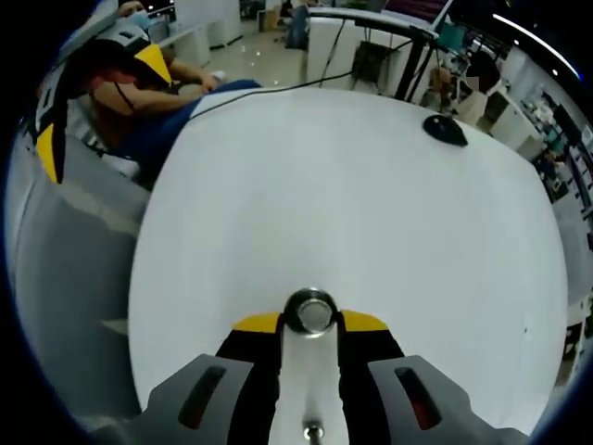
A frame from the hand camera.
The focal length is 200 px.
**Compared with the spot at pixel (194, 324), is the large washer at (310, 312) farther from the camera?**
No

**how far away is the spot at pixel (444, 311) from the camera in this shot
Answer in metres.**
0.15 metres

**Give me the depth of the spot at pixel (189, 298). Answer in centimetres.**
16 centimetres

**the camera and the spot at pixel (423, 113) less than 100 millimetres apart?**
No

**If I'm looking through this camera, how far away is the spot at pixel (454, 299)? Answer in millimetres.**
158 millimetres

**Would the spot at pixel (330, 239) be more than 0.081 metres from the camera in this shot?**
Yes

